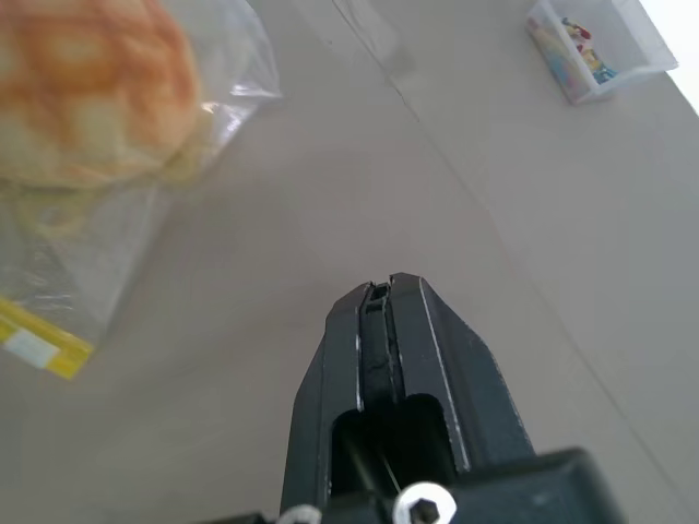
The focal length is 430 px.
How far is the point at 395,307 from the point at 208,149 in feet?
0.458

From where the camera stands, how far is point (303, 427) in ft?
0.212

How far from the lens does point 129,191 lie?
160 millimetres

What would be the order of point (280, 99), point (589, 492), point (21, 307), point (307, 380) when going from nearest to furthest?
point (589, 492) < point (307, 380) < point (21, 307) < point (280, 99)

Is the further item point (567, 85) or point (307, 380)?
point (567, 85)

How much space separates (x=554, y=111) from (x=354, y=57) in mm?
170

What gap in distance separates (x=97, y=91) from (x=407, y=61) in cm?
19.1

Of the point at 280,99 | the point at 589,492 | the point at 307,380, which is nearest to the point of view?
the point at 589,492

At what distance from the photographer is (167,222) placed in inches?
6.61

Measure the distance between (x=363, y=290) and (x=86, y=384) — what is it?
109 mm

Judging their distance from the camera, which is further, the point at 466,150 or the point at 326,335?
the point at 466,150

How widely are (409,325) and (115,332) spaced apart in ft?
0.398

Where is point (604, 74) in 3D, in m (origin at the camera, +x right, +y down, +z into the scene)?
(0.199, -0.143, 0.324)

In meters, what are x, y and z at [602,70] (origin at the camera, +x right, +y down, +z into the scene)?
(0.197, -0.146, 0.324)

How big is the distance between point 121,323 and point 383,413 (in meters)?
0.123

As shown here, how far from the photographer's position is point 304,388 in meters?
0.071

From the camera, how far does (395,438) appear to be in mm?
63

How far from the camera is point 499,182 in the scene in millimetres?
266

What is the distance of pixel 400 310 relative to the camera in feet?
0.241

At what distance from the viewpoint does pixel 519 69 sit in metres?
0.318

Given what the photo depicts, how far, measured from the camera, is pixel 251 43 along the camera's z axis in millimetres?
208

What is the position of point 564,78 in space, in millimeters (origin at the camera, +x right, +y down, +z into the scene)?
(173, -144, 333)
